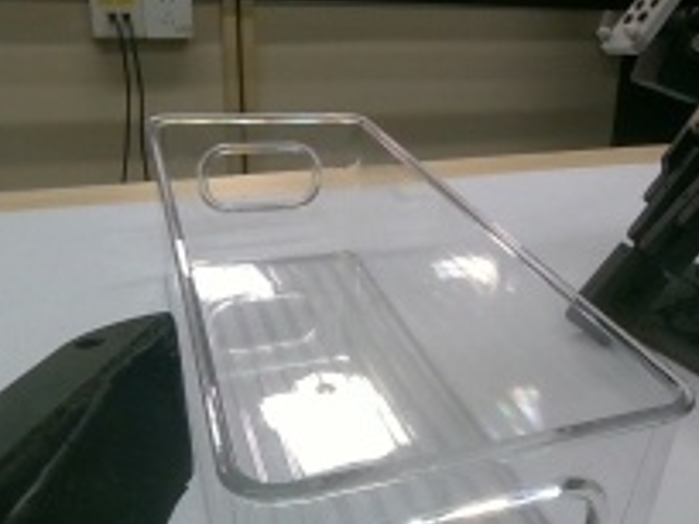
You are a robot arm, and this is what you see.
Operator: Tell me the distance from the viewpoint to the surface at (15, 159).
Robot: 1461 millimeters or so.
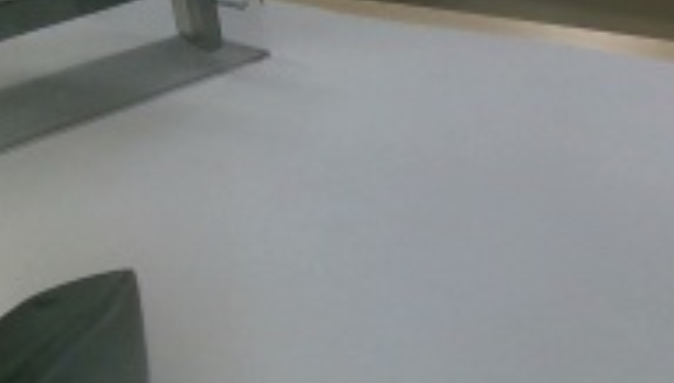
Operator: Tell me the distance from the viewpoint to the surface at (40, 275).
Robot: 306 millimeters or so.
